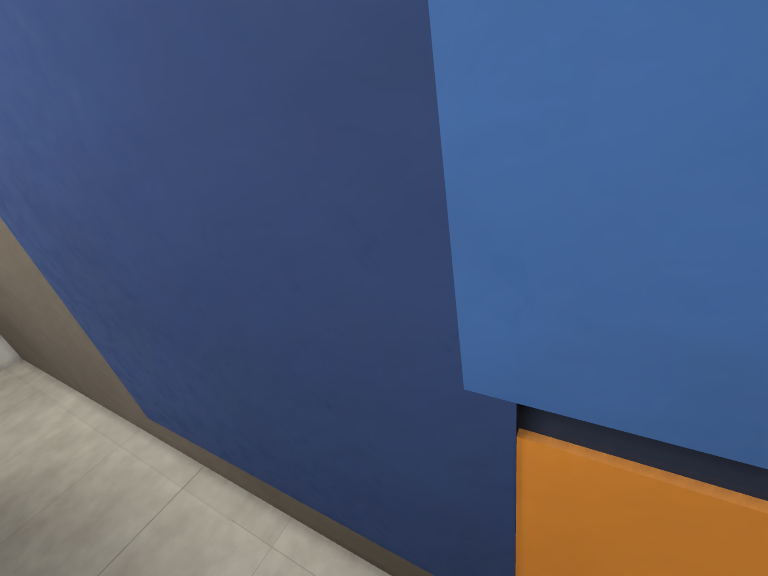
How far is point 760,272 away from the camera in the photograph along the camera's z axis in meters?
0.198

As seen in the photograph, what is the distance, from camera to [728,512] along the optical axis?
0.947ft

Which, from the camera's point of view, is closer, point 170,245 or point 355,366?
point 355,366

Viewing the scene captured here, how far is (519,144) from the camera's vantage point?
8.79 inches

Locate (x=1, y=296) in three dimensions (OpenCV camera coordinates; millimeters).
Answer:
(-2033, 45, 1938)

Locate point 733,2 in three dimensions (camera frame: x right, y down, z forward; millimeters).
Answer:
(148, -121, 155)

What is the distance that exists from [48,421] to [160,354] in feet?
6.995

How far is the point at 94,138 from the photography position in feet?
1.488

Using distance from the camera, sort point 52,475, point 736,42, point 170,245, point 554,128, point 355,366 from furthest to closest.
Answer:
point 52,475
point 170,245
point 355,366
point 554,128
point 736,42

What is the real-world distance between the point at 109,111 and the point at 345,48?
32.9cm

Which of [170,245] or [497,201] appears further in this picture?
[170,245]

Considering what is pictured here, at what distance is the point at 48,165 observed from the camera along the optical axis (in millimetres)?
556

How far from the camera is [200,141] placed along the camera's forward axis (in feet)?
1.187

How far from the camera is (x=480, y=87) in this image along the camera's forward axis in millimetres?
217

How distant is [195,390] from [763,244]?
0.865m

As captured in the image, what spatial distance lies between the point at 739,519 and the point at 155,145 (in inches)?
25.19

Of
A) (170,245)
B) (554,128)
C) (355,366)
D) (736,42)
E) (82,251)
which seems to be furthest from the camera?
(82,251)

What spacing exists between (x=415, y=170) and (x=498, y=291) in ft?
0.367

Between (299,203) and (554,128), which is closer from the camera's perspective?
(554,128)

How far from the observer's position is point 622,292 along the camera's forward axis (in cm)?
23.9

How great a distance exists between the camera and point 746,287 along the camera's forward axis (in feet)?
0.671

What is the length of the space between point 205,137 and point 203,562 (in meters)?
1.560

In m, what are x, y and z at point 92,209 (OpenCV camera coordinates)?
(-0.448, -0.121, 0.560)
